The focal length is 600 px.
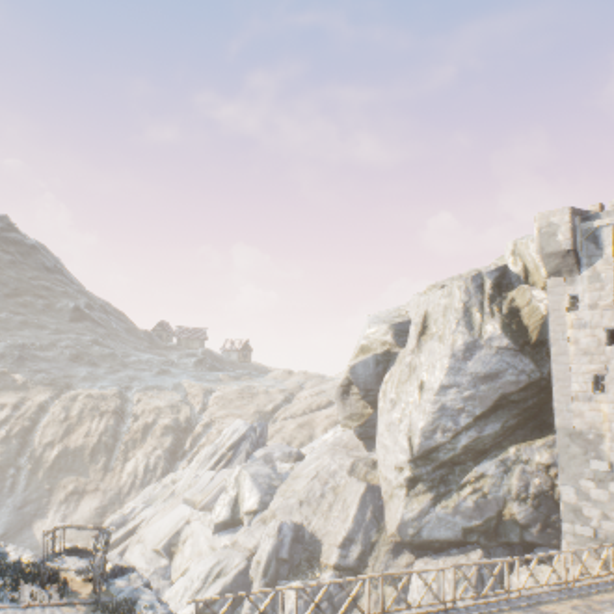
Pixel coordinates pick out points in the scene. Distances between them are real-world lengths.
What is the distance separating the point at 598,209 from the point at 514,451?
11612mm

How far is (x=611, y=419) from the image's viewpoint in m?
26.6

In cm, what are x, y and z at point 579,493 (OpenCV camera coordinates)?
(1065, 750, 2735)

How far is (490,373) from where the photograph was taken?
31.8m

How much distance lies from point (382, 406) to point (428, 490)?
702cm

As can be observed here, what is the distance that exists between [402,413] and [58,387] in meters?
54.4

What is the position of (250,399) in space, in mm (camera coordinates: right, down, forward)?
(-7768, 11588, 76259)

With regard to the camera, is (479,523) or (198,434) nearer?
(479,523)

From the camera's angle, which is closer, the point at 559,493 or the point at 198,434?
the point at 559,493

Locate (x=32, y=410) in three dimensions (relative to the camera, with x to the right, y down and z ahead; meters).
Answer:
(-31.86, 12.05, 65.07)

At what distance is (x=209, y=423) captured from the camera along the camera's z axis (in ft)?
220

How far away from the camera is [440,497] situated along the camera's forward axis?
3231 cm

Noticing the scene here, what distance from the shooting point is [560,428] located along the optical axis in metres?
28.1

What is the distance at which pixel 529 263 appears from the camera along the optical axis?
113 ft

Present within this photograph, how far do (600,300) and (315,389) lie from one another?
5524 centimetres

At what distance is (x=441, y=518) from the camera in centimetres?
3189

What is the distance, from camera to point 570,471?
90.9ft

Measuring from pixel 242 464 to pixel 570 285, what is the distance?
95.2ft

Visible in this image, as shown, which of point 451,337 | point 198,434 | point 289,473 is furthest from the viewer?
point 198,434

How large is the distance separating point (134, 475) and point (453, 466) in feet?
115

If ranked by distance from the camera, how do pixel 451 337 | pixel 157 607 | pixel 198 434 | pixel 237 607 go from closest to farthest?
pixel 157 607 < pixel 451 337 < pixel 237 607 < pixel 198 434

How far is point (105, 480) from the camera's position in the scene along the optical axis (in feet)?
183

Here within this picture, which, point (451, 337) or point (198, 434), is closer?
point (451, 337)
